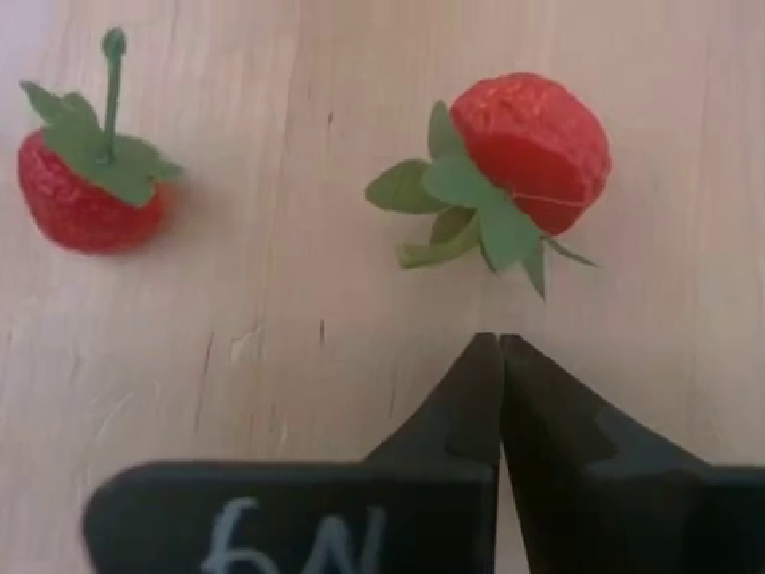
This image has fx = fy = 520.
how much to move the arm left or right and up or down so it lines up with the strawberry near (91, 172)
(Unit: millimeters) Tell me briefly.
73 mm left and 42 mm up to line up with the strawberry near (91, 172).
